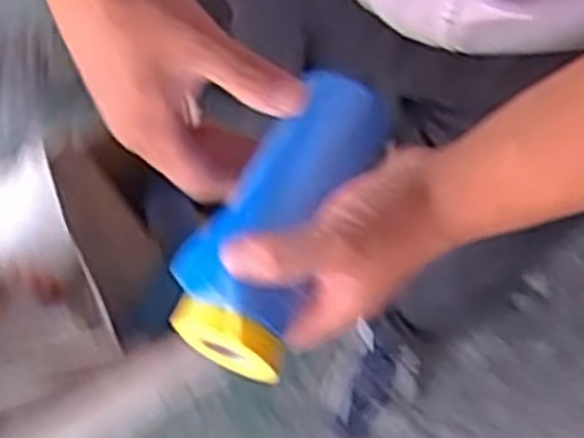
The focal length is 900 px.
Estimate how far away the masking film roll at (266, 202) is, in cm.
48.5
